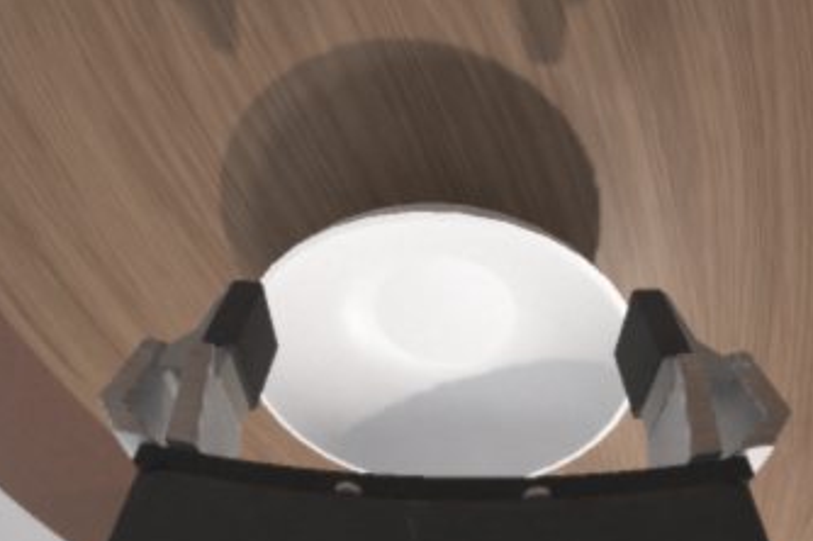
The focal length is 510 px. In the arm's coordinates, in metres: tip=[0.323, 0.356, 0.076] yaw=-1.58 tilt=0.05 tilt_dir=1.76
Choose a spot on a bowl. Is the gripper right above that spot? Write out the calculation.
Bowl: at (444, 344)
Where the gripper would land: (456, 216)
Error right in the picture ≈ -0.004 m
Error up in the picture ≈ -0.084 m
Picture right, in the arm's axes = (cos(yaw), sin(yaw)) = (cos(-1.58), sin(-1.58)) = (-0.009, -1.000)
Picture up, in the arm's axes = (-sin(yaw), cos(yaw)) = (1.000, -0.009)
Move = error right · picture right + error up · picture up = -0.004 · (-0.009, -1.000) + (-0.084) · (1.000, -0.009) = (-0.084, 0.005) m
Goal = tip + move = (0.323, 0.356) + (-0.084, 0.005) = (0.239, 0.361) m
Distance to move = √((-0.084)² + 0.005²) = 0.084 m
Lined up (within 0.02 m)? 0.084 ≥ 0.02, so no
